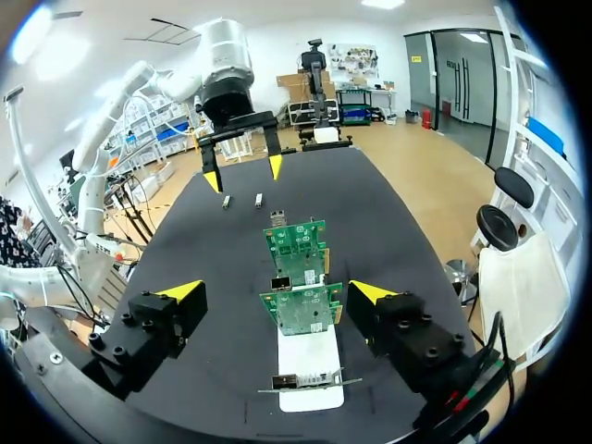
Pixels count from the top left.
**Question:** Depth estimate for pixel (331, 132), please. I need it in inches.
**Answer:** Roughly 85.7 inches

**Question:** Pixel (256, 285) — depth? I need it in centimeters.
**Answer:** Roughly 31.7 centimeters

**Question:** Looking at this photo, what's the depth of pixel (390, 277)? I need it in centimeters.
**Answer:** Roughly 27.4 centimeters

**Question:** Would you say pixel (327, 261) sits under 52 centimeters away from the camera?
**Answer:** Yep

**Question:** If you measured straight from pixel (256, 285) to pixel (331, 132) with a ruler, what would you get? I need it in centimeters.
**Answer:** Roughly 226.6 centimeters

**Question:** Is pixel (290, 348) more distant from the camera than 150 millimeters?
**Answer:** Yep

